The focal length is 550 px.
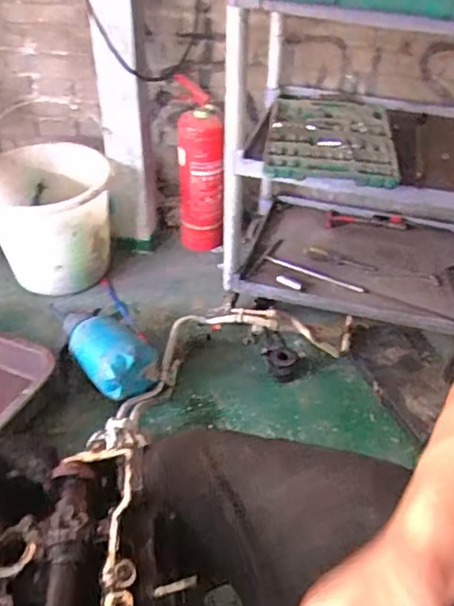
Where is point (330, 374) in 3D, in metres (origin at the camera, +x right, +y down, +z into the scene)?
(0.246, 0.168, 1.312)

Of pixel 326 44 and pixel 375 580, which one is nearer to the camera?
pixel 375 580

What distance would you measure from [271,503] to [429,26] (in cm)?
83.7

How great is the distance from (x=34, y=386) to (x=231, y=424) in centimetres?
41.5

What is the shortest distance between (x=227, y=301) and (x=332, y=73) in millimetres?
749

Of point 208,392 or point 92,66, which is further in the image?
point 92,66

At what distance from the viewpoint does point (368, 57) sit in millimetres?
1546

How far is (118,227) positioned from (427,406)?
969 millimetres

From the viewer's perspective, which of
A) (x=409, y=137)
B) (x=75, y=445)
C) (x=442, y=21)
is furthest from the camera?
(x=409, y=137)

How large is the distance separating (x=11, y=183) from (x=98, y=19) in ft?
1.633

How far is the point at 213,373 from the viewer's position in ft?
4.313

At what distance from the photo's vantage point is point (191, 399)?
1254mm

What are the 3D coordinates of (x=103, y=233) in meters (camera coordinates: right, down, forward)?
(-0.333, -0.188, 1.500)

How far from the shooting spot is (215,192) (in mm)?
1623

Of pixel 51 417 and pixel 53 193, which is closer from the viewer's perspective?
pixel 51 417

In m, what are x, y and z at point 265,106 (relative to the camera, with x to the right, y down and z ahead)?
(0.109, -0.558, 1.534)

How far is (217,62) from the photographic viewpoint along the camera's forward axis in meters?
1.605

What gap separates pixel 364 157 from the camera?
1.165 metres

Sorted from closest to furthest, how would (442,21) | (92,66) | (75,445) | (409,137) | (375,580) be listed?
(375,580), (442,21), (75,445), (409,137), (92,66)

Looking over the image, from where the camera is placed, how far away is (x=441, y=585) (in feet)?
0.961

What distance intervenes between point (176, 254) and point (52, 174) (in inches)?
16.77

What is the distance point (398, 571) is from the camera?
291mm

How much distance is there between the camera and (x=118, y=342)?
1.177 metres
